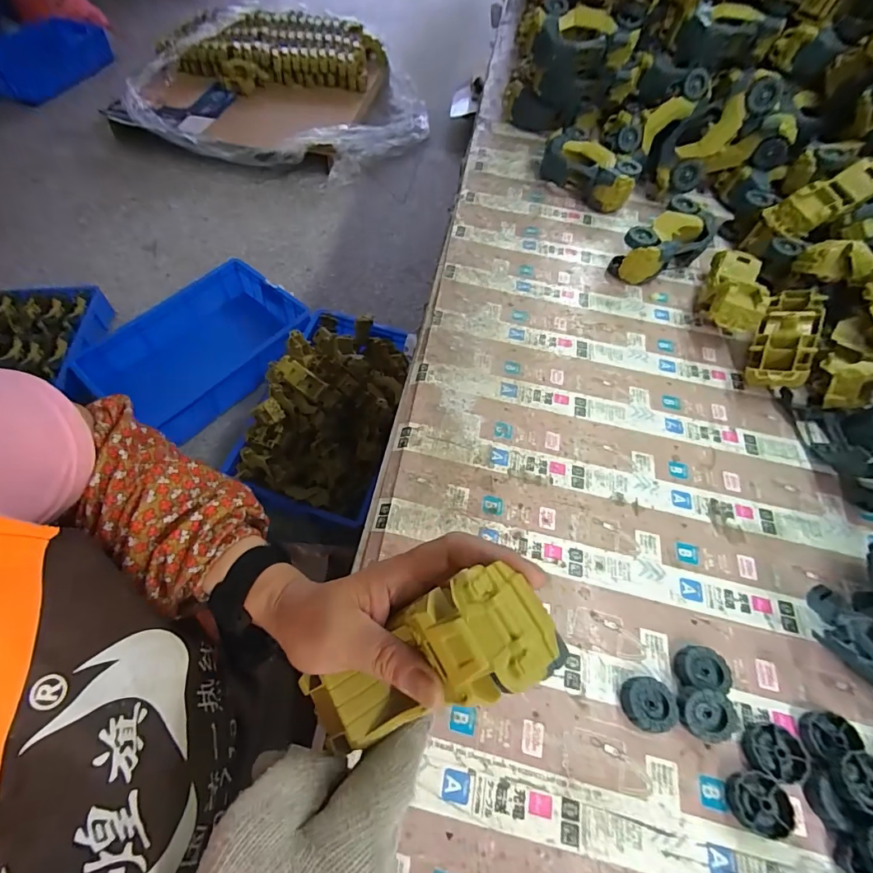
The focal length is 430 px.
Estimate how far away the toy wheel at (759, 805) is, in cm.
31.6
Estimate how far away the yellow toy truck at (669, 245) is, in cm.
61.1
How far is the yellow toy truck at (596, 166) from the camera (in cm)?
69.8
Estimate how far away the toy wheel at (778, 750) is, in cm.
33.2
